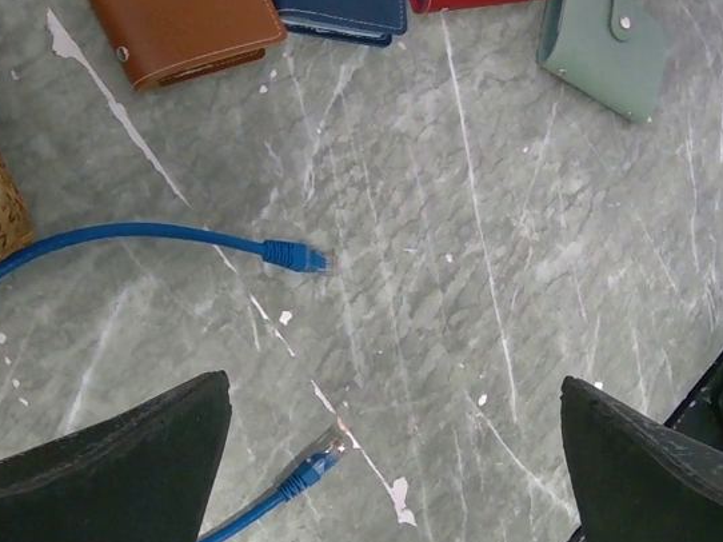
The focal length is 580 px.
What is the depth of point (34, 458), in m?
0.089
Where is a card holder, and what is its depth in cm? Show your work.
Location: (179, 42)
Opposite edges: (111, 43), (276, 43)
Size in pixels = 276 - 111 = 165 px
Real size ~ 7.6 cm
Distance from the camera = focal length * real size / size in pixels = 580 * 7.6 / 165 = 26.7 cm
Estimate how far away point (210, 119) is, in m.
0.292
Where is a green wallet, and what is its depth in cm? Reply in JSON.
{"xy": [603, 43], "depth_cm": 40.4}
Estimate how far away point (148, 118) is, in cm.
27.8
